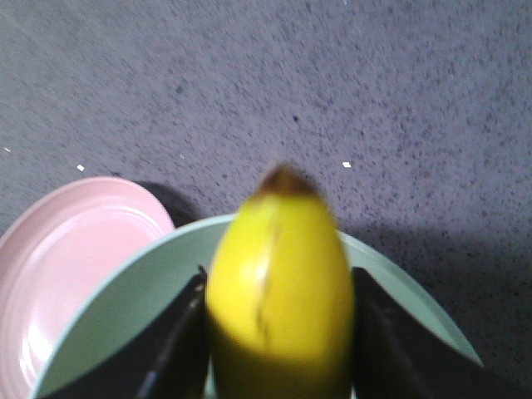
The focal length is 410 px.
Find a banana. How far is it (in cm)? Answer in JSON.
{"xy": [279, 295], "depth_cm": 8.8}
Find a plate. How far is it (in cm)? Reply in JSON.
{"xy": [65, 244], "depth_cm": 34.8}
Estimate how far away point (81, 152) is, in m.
0.406
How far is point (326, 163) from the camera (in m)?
0.293
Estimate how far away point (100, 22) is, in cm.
49.9
